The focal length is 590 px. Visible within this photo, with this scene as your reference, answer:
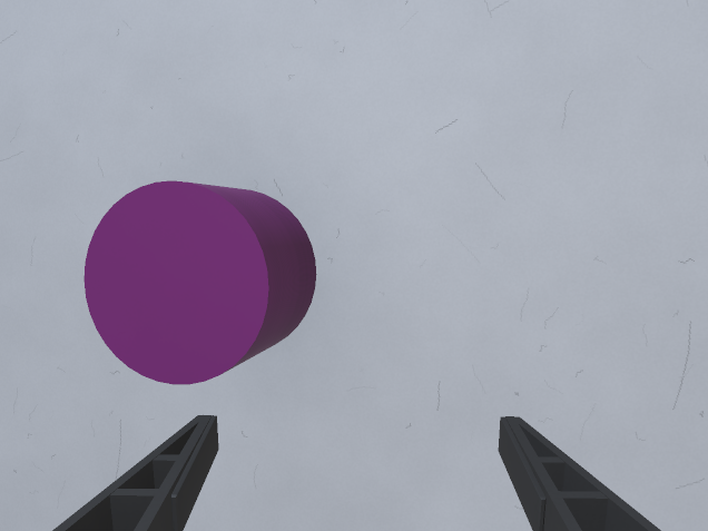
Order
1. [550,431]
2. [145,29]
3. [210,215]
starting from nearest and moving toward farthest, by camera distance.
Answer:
[210,215]
[550,431]
[145,29]

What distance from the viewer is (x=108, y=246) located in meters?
0.164

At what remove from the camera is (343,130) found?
0.616 ft

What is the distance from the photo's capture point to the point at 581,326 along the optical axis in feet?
0.574

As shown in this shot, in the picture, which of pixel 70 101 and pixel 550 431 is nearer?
pixel 550 431

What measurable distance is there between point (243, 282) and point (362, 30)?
88 mm

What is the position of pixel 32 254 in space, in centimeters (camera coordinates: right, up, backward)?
(-11.9, 0.4, -21.9)

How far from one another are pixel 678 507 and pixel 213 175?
0.577 feet

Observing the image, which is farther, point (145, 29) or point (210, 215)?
point (145, 29)

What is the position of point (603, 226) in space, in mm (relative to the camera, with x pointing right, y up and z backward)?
(72, 11, -171)

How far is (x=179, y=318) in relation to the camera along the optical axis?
160mm

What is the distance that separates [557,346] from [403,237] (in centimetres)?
5.7

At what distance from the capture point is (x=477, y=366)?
0.183 meters

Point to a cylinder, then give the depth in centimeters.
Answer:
(196, 278), 15.8 centimeters

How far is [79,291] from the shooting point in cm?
21.5

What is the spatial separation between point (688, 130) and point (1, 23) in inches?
9.13

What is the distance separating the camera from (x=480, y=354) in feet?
0.599

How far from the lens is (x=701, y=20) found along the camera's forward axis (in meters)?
0.162
